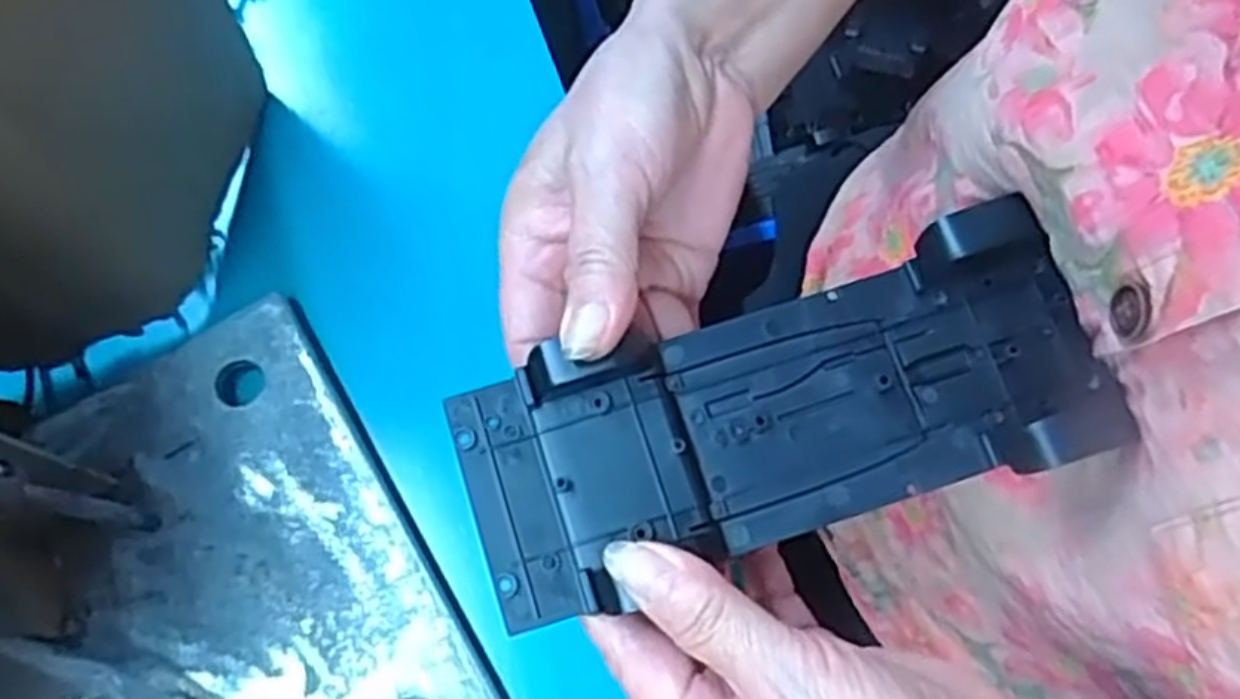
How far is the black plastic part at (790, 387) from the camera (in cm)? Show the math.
Edge pixels: (476, 518), (1078, 317)
Actual size ≈ 18.7 cm
Size in the image = √((1078 - 476)² + (518 - 317)²) = 635 px
Focal length ≈ 980 px
Distance from the camera = focal length · actual size / size in the image = 980 · 18.7 / 635 = 28.9 cm
